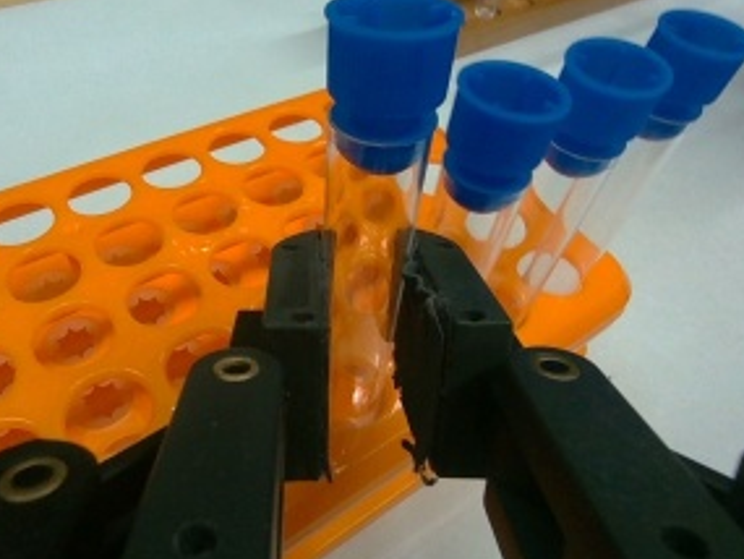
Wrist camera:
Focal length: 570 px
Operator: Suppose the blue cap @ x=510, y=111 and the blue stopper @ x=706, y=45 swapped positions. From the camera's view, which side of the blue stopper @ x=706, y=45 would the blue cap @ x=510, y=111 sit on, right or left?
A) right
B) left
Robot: A
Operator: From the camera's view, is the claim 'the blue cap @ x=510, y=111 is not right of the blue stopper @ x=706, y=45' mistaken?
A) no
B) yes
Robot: A
